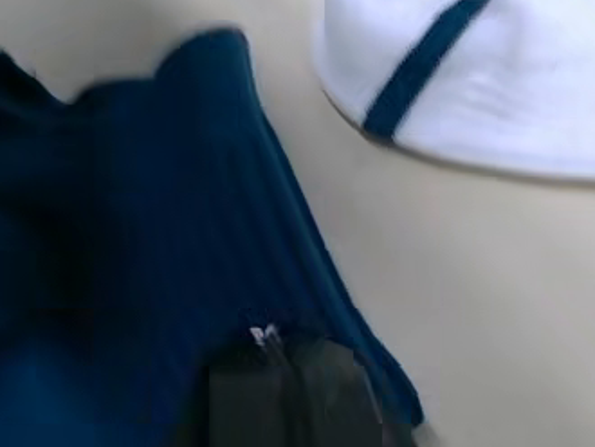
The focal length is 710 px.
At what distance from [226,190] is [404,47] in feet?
0.229

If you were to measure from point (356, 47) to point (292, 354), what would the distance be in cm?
10.8

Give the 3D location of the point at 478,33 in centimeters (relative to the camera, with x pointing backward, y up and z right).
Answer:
(-16.4, 4.1, 3.9)

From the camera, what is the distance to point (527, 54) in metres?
0.166

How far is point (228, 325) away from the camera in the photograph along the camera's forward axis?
0.103 meters

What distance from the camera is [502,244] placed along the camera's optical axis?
145mm

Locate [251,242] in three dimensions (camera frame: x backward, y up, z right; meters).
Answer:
(-0.109, -0.003, -0.007)

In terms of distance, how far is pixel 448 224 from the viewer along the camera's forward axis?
147 mm

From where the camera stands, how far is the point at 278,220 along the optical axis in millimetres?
115

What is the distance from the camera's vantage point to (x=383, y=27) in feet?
0.564

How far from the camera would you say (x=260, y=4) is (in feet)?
0.625

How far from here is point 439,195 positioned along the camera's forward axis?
5.98 inches

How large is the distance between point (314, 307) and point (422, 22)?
90mm

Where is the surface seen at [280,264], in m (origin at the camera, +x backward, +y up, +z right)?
(-0.108, -0.006, -0.003)

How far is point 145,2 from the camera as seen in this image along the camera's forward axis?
7.66 inches
